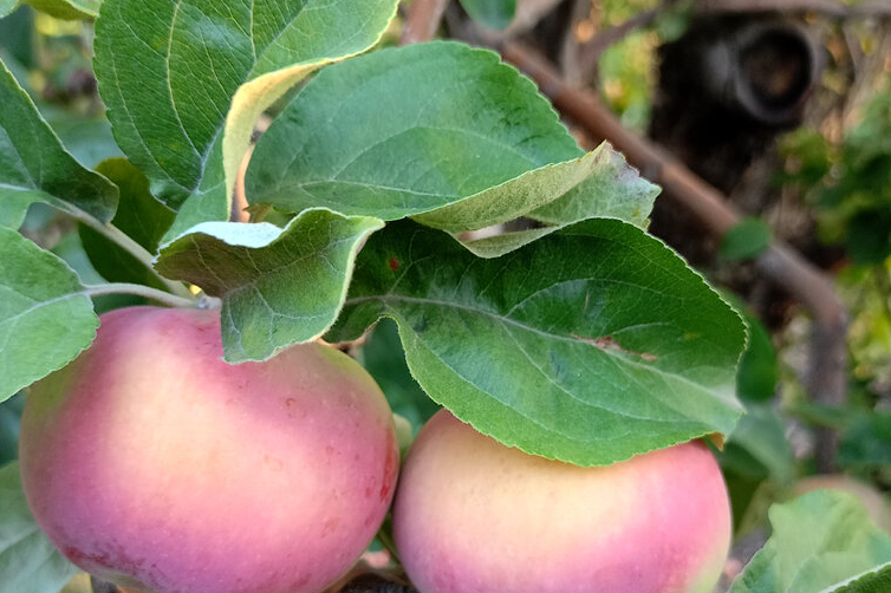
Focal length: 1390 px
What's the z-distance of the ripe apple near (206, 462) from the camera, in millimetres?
243 millimetres
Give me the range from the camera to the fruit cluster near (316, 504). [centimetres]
25.2 centimetres
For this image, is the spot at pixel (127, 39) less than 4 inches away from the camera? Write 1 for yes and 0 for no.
0
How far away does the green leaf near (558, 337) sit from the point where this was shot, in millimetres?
259 millimetres
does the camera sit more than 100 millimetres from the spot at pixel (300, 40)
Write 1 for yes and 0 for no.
1
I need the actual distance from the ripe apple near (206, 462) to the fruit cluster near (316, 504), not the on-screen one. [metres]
0.022 metres
